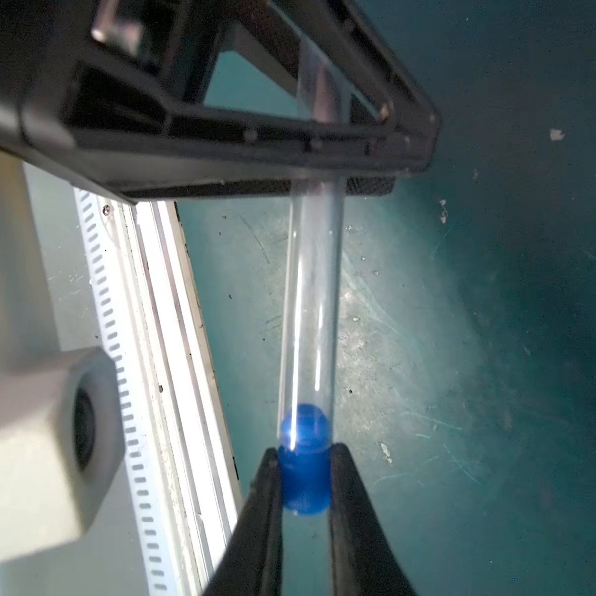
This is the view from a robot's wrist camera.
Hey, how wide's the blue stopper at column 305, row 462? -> 0.013 m
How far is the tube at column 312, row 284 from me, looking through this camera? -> 0.089 m
